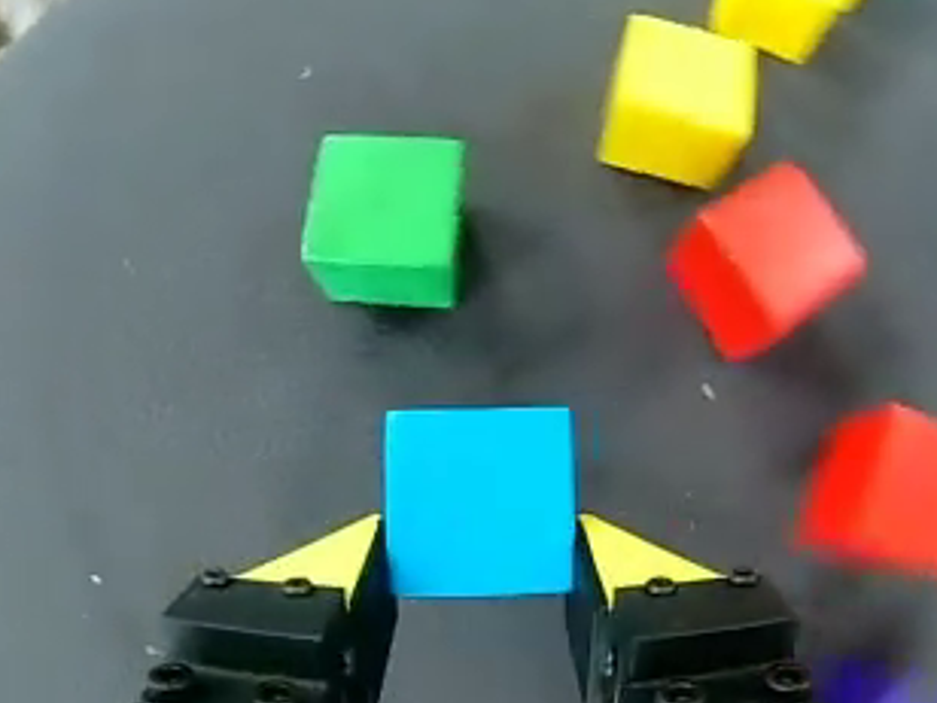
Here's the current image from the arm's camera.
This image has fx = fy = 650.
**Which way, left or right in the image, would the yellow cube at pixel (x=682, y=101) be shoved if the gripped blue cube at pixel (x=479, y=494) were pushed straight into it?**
Right.

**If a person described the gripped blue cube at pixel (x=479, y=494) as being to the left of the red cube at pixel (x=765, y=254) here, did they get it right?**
Yes.

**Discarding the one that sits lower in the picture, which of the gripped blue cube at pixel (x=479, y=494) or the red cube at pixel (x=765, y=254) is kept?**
The red cube.

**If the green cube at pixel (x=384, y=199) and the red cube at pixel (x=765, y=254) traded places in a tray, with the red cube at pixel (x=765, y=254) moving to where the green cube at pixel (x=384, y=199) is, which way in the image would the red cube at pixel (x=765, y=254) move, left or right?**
Left.

